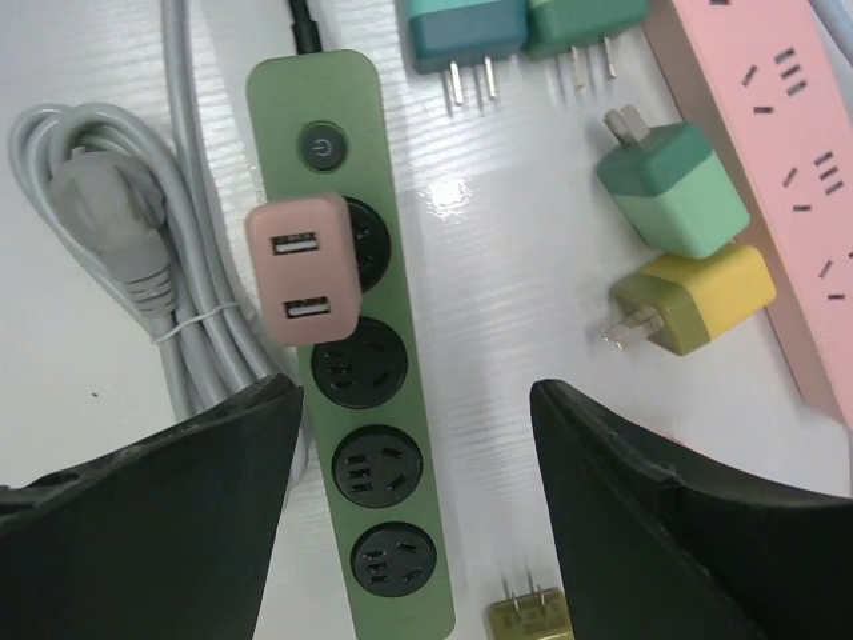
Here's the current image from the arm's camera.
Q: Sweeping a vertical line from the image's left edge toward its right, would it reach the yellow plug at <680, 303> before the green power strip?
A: no
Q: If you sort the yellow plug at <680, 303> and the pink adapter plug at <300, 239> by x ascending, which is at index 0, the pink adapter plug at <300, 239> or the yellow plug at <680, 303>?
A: the pink adapter plug
